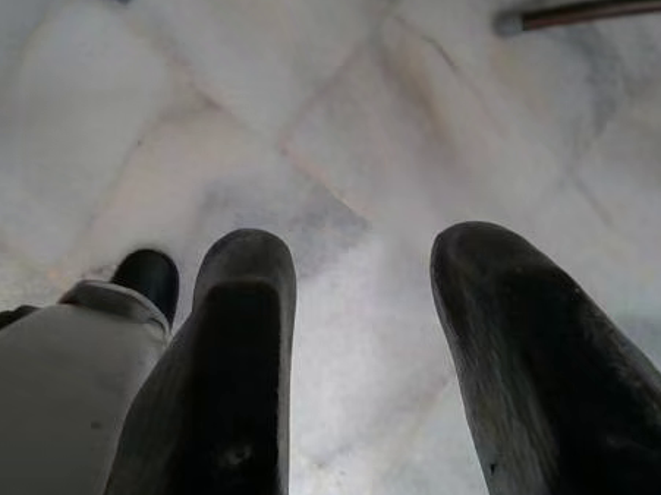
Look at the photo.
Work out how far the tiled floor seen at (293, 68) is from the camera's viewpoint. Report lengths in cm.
62.3 cm.
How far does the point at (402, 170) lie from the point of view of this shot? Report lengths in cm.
65.5 cm.
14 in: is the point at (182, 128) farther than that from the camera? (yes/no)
Yes.
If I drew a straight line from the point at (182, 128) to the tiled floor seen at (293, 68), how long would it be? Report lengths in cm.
13.4 cm.
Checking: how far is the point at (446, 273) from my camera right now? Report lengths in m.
0.096 m.
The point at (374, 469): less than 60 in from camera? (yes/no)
Yes.
